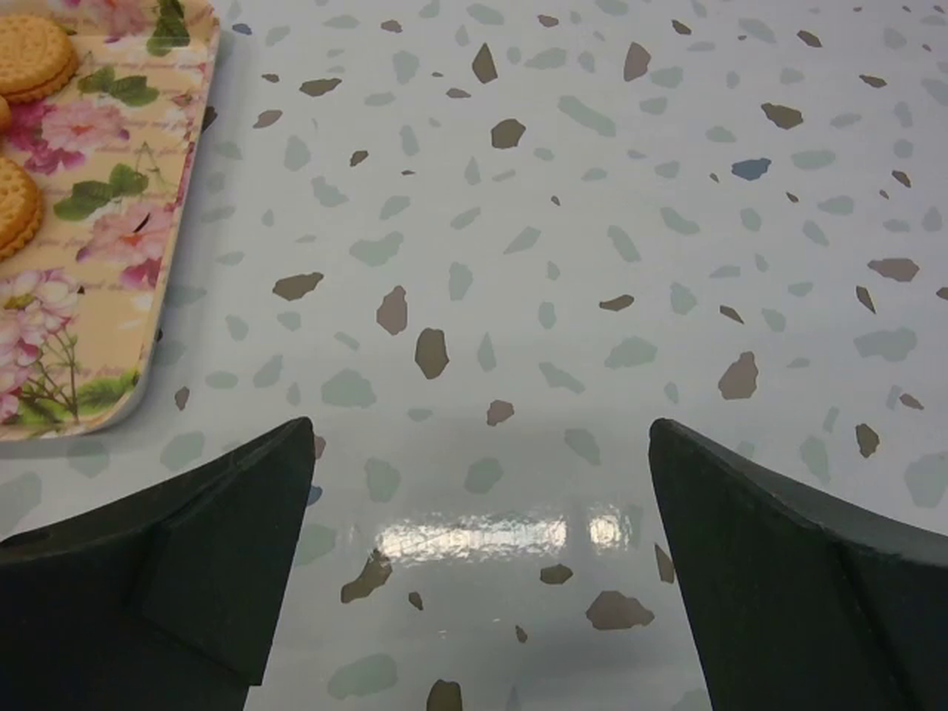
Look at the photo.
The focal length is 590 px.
closer to fingertips, the orange flower cookie at column 37, row 55 vs the floral tray at column 107, row 147: the floral tray
